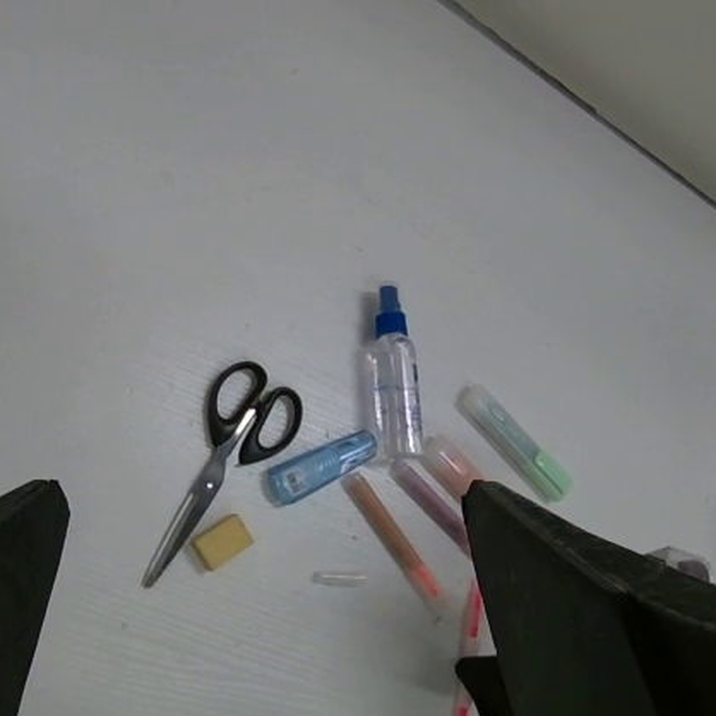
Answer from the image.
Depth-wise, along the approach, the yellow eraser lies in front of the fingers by 118 millimetres.
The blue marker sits 288 millimetres from the gripper's fingertips.
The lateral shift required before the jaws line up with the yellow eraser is 37 millimetres to the left.
